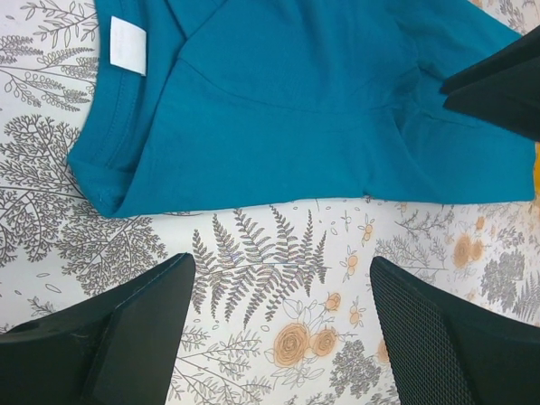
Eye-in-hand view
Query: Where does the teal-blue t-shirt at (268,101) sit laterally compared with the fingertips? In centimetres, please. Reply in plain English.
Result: Something like 1.0cm to the left.
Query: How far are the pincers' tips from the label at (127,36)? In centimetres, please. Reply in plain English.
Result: 16.2cm in a straight line.
